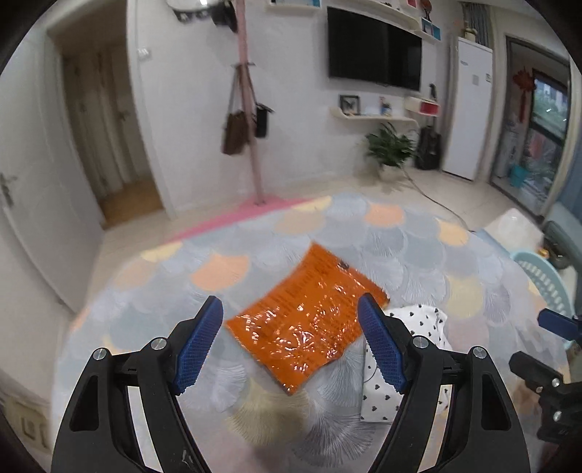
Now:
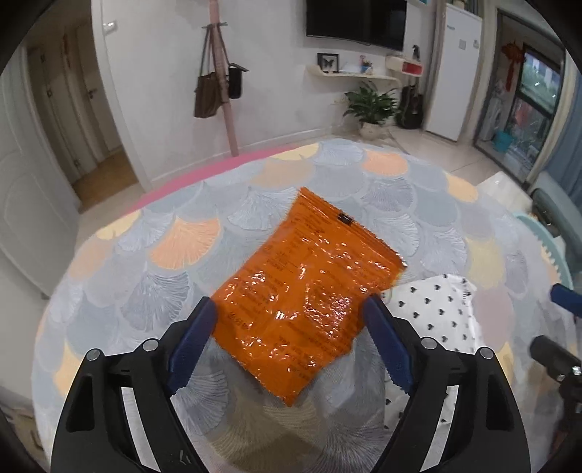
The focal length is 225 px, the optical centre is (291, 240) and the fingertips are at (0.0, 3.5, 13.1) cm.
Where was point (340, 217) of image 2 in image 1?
[340, 264]
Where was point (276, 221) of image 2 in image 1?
[292, 262]
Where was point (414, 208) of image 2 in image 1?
[403, 253]
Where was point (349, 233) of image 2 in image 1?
[345, 275]
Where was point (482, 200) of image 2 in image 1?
[471, 243]
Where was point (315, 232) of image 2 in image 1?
[321, 273]
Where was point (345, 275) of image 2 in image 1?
[342, 303]
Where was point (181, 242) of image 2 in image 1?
[217, 270]
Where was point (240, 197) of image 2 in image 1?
[265, 240]
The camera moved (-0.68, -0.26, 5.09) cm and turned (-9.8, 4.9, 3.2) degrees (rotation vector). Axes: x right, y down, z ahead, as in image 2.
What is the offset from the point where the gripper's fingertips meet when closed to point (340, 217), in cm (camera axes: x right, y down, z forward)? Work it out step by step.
Match in image 1: (340, 264)
Lens distortion: small
Corrected for the turn = (340, 264) rotated by (9.8, -4.9, -3.2) degrees = (320, 223)
Disparity in x = 320 - 340 = -20 px
Pixels from centre = 320 - 291 = 29 px
Depth = (focal length * move right - pixels from centre * move ahead) / disparity = (225 * (-0.68) - 29 * 5.09) / (-20) = (-153 - 147.61) / (-20) = -300.61 / (-20) = 15.0 cm
Right of the camera = (x - centre x) * depth / focal length = (340 - 291) * 15.0 / 225 = 3.3 cm
Down from the camera = (y - centre y) * depth / focal length = (217 - 240) * 15.0 / 225 = -1.5 cm
Offset = (right, down, depth) - fingertips = (3.3, -1.5, 15.0) - (0.0, 3.5, 13.1) = (3.3, -5.0, 1.9) cm
Between the fingers? no
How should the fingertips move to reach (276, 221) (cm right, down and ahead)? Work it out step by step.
Match in image 1: (292, 262)
Lens distortion: small
Corrected for the turn = (292, 262) rotated by (9.8, -4.9, -3.2) degrees = (273, 224)
Disparity in x = 273 - 276 = -3 px, too small to triangulate
Depth ≈ 16.0 cm
Right of the camera = (x - centre x) * depth / focal length = (276 - 291) * 16.0 / 225 = -1.1 cm
Down from the camera = (y - centre y) * depth / focal length = (221 - 240) * 16.0 / 225 = -1.4 cm
Offset = (right, down, depth) - fingertips = (-1.1, -1.4, 16.0) - (0.0, 3.5, 13.1) = (-1.1, -4.9, 2.9) cm
Between the fingers? no
